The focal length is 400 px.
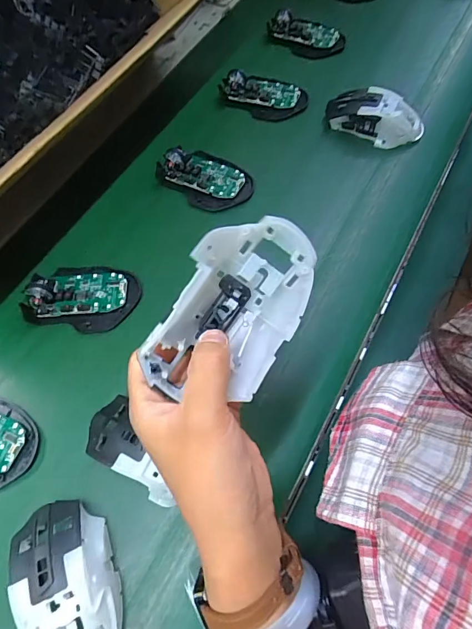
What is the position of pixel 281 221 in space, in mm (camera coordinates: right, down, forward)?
(25, -50, 215)

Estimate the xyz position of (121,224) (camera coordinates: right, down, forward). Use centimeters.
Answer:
(-12.7, -9.9, 44.3)

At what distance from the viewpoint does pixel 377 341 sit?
0.385 m

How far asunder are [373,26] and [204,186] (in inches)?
16.02

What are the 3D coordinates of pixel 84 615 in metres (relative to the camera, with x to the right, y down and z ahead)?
(-0.102, 0.203, 0.269)

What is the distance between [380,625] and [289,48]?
67.1 cm

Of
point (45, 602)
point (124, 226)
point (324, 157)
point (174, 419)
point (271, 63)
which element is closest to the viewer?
point (174, 419)

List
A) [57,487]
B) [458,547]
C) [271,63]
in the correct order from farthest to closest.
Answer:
1. [271,63]
2. [57,487]
3. [458,547]

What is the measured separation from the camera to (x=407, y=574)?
0.534 feet

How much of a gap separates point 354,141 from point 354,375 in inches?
11.87

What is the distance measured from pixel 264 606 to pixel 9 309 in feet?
1.187

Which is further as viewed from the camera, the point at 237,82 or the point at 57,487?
the point at 237,82

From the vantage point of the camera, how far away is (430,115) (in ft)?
1.683

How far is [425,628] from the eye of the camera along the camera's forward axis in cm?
14.7

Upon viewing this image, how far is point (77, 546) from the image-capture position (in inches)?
11.32

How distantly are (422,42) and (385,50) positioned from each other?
0.172 ft

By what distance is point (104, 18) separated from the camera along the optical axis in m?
0.484

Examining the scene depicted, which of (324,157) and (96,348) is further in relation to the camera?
(324,157)

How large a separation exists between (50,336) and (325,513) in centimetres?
30.7

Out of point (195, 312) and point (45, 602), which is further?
point (45, 602)

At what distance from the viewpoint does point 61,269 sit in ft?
1.402

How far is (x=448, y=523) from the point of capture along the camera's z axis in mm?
165

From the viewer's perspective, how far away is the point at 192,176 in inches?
18.33
